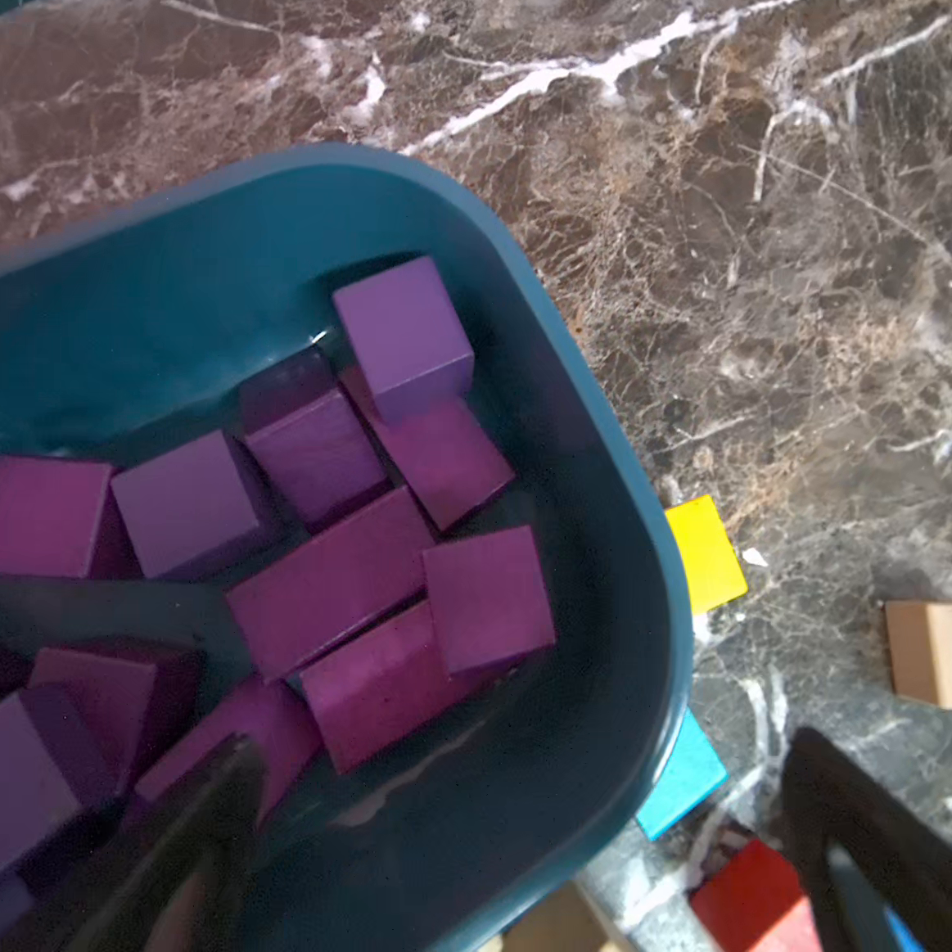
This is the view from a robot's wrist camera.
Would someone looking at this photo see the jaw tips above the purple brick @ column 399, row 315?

No.

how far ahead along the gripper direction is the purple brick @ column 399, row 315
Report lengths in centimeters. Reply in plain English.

The axial distance from the jaws to the purple brick @ column 399, row 315 is 8.7 cm.

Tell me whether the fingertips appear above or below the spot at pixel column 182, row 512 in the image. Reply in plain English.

In the image, the fingertips are below the spot at pixel column 182, row 512.

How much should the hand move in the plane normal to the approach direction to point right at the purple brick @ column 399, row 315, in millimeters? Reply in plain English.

To line the gripper up with the purple brick @ column 399, row 315 in its own frame, it should move 33 mm to the left and 50 mm up.

